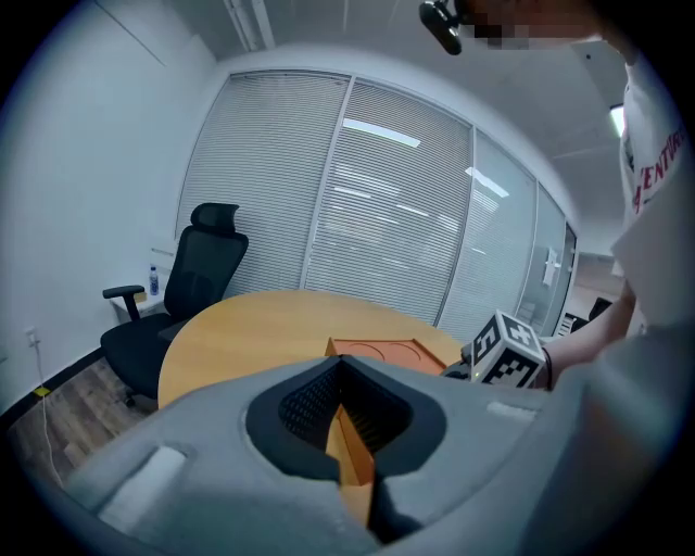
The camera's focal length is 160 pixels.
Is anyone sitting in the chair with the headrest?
No, that chair is empty.
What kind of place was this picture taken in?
An office or meeting room
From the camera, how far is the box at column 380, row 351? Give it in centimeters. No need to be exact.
35 cm
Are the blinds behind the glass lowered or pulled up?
Lowered
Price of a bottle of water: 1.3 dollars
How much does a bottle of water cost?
A bottle of water costs 1.3 dollars.
